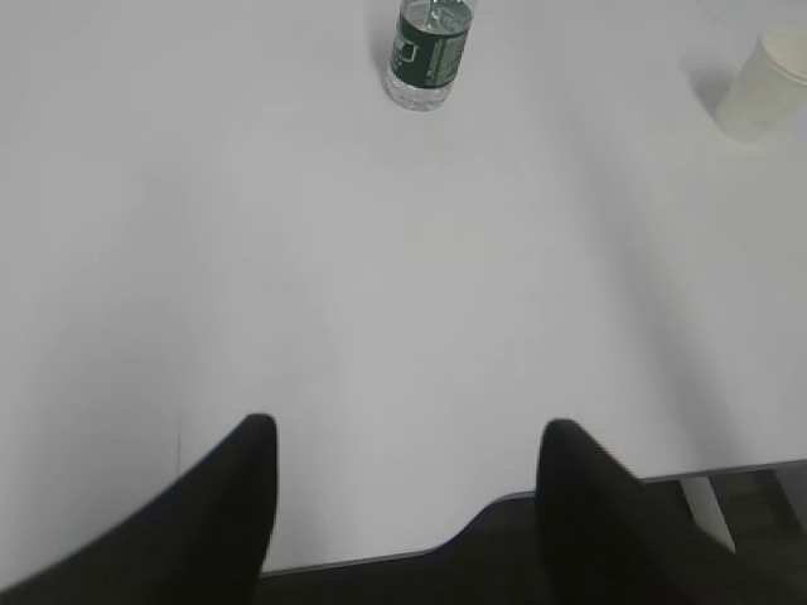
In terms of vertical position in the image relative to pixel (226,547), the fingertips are further up.
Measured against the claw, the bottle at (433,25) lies right.
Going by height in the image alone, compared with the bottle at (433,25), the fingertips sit lower.
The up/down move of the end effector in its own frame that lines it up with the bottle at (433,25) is 84 mm up.
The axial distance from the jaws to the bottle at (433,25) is 417 mm.
